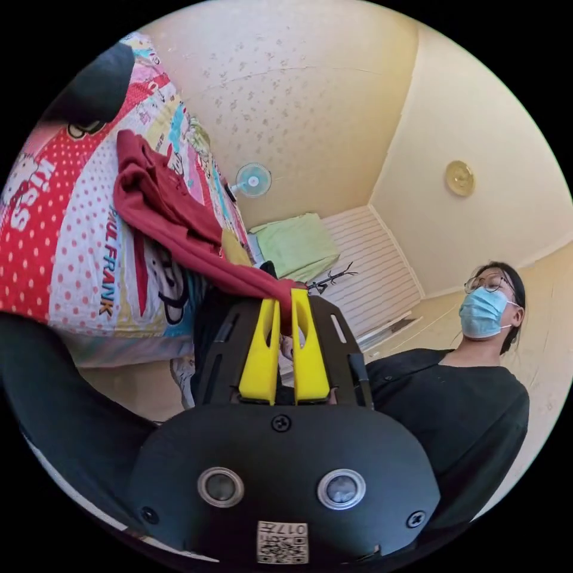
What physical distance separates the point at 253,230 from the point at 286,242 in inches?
22.91

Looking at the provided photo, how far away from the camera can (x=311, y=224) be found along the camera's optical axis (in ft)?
9.02

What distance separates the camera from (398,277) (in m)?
2.87

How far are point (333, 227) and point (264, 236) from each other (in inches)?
55.08

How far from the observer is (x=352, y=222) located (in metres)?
3.13

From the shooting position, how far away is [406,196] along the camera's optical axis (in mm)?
2156

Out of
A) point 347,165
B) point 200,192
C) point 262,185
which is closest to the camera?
point 200,192

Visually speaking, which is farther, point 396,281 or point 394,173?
point 396,281

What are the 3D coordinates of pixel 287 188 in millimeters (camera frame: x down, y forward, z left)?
(-1475, 2133, 18)

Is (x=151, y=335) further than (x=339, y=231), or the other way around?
(x=339, y=231)

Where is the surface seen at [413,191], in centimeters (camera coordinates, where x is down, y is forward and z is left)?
(-160.1, 194.2, -198.6)

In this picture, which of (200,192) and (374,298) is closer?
(200,192)

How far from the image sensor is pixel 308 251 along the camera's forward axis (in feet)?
8.56

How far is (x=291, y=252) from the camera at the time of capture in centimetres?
257.3

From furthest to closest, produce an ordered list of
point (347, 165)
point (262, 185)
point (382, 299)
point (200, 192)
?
point (382, 299) > point (347, 165) > point (262, 185) > point (200, 192)

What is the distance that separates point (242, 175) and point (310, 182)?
3.711 ft

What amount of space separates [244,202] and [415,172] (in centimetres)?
258.8

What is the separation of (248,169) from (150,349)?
5.914ft

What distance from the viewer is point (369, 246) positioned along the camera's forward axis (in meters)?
3.02

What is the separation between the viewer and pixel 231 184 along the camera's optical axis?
167.9cm

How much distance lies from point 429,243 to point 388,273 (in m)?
0.96

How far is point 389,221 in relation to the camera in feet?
9.59

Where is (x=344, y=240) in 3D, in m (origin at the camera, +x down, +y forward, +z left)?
(-0.995, 3.034, -1.058)
